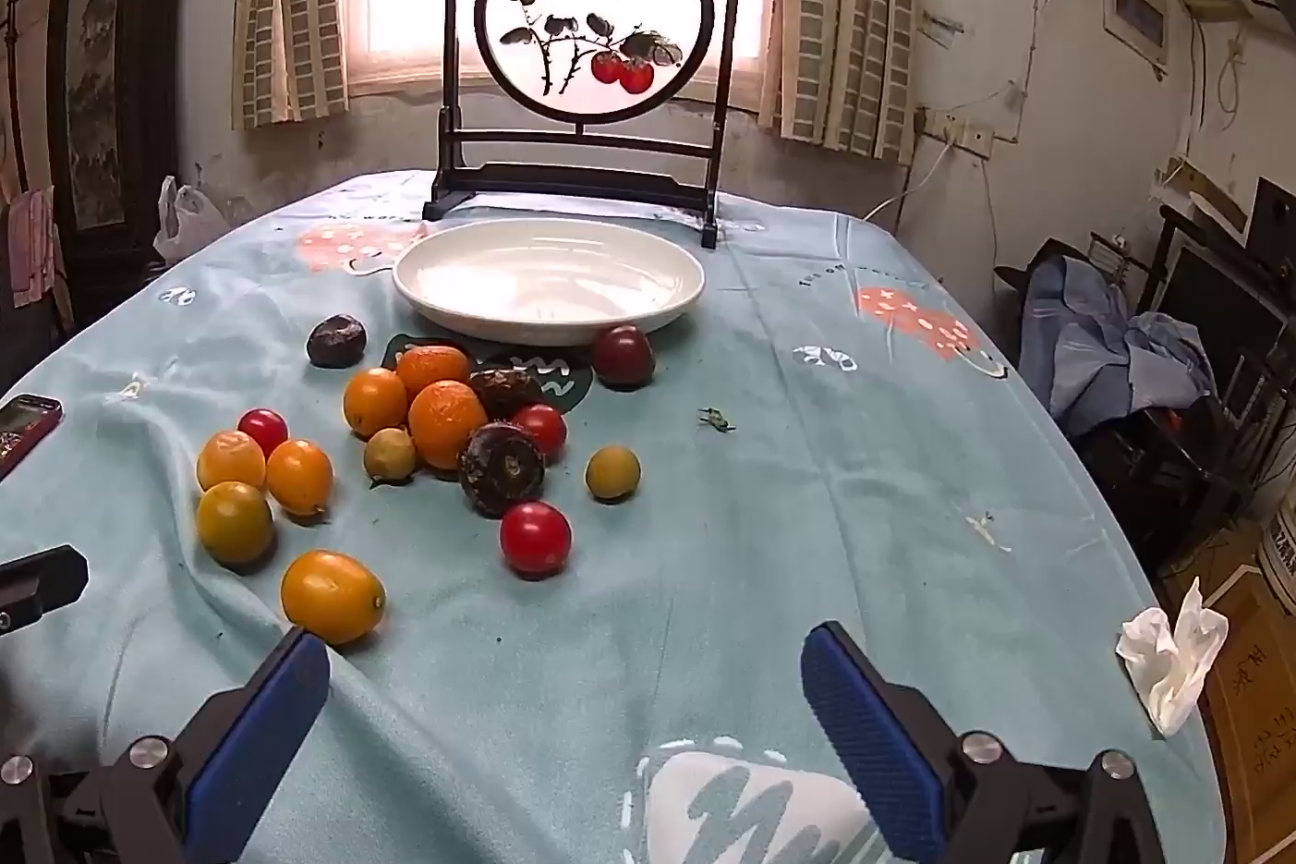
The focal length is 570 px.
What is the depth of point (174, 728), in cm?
15.6
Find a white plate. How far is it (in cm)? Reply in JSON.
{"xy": [547, 283], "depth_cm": 47.6}
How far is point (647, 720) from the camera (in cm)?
18.8
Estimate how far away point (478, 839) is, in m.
0.13
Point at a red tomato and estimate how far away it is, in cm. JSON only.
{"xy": [531, 533], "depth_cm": 23.5}
